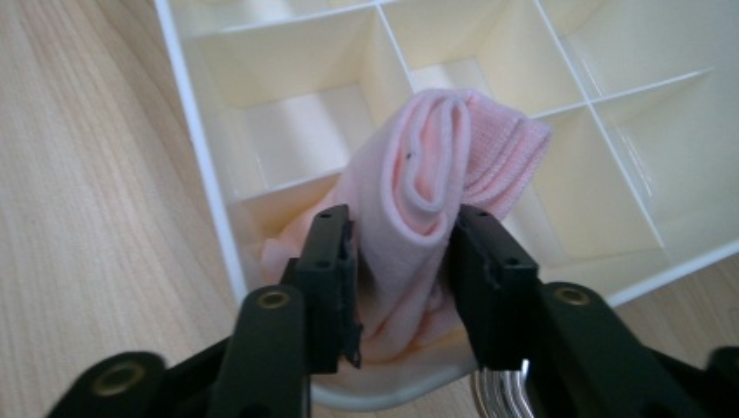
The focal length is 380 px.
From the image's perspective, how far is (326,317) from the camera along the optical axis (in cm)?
6.8

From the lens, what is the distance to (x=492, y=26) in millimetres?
171

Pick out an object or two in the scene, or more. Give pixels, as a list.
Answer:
- folded pink cloth [436, 201]

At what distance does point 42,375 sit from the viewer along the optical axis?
0.133 meters

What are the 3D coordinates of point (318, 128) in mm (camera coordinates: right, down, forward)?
(-23, -36, 171)

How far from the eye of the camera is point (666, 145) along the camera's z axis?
0.574 ft

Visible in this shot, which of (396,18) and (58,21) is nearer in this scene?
(396,18)

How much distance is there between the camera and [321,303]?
0.221ft

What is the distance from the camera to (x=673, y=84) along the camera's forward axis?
0.152 metres

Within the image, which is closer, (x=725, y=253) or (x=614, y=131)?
(x=725, y=253)

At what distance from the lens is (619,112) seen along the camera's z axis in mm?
164

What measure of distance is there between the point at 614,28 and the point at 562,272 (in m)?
0.123

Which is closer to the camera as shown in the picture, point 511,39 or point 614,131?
point 511,39

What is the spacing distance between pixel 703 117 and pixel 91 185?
25.5cm

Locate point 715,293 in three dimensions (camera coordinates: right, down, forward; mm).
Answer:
(167, 41, 181)

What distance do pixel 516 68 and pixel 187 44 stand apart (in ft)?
0.433

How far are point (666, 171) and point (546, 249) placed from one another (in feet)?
0.232

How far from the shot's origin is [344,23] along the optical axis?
0.137m
